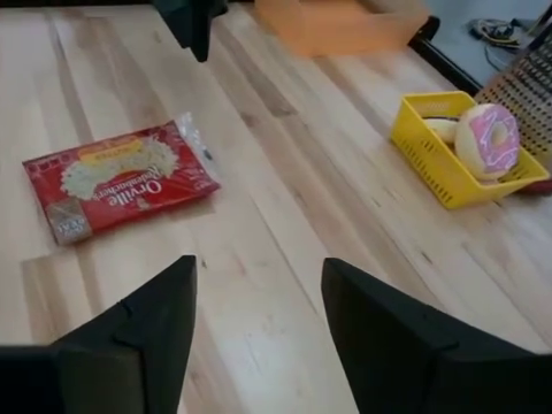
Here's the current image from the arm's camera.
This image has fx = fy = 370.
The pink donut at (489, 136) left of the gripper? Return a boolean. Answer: False
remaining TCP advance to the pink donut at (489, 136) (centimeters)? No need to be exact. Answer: Approx. 30cm.
